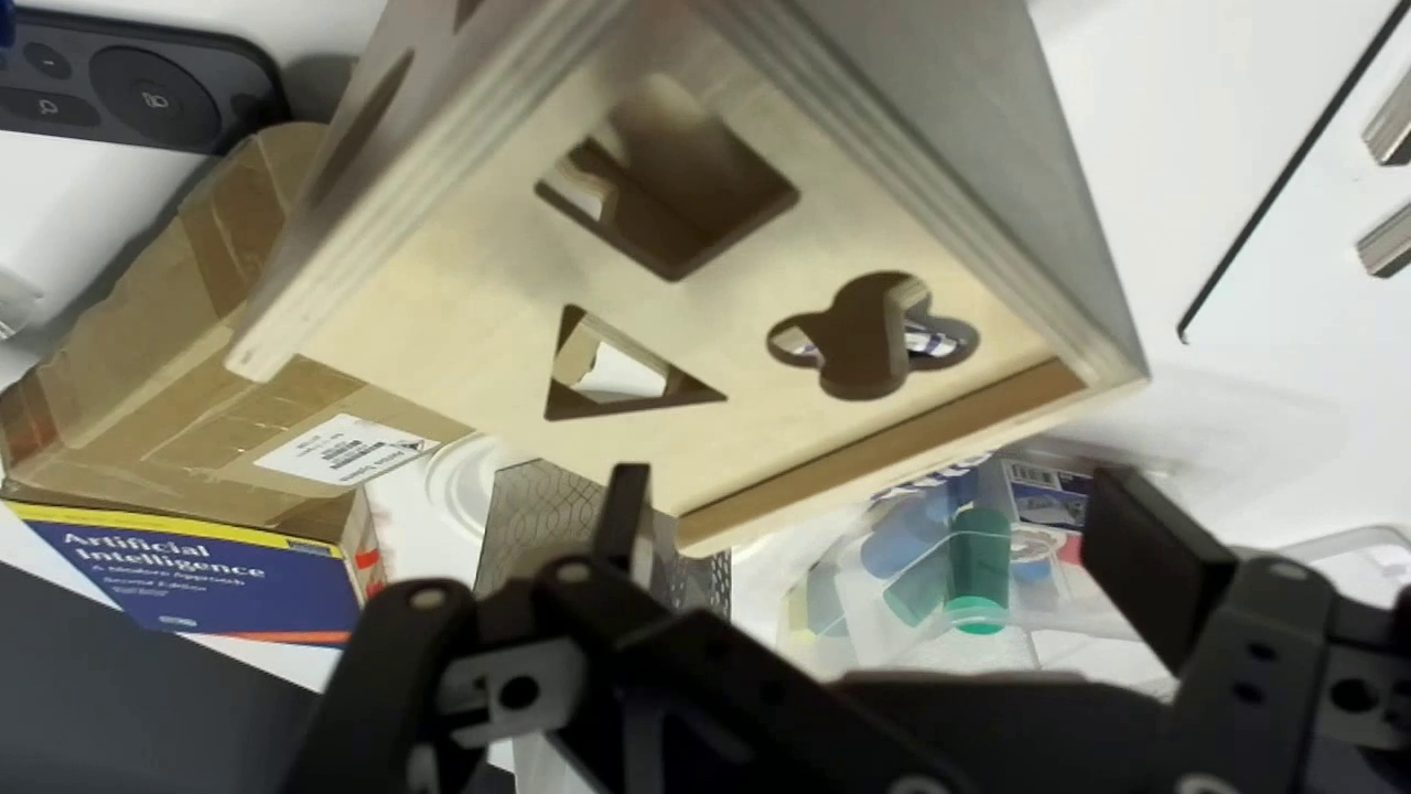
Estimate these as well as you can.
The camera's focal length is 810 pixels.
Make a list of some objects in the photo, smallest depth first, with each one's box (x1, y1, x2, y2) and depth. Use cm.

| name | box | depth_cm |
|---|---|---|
| wooden shape sorter box | [227, 0, 1145, 555] | 15.1 |
| dark gray remote control | [0, 9, 289, 155] | 26.7 |
| brown cardboard box | [0, 124, 468, 527] | 31.9 |
| clear plastic container | [0, 268, 42, 340] | 36.6 |
| clear plastic container | [778, 450, 1174, 695] | 39.2 |
| blue book | [6, 502, 360, 646] | 54.2 |

